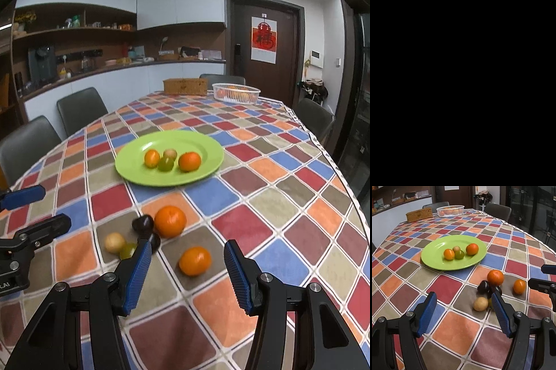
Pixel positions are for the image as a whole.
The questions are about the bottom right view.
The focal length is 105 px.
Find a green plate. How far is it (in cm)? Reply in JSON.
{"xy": [435, 259], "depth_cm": 31.7}
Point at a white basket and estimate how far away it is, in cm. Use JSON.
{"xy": [450, 211], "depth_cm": 80.0}
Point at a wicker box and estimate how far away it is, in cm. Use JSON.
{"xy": [419, 214], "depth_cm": 83.4}
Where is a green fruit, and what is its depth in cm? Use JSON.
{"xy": [459, 254], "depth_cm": 31.2}
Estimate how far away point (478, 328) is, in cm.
16.4
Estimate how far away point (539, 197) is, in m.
0.898
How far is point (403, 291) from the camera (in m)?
0.233
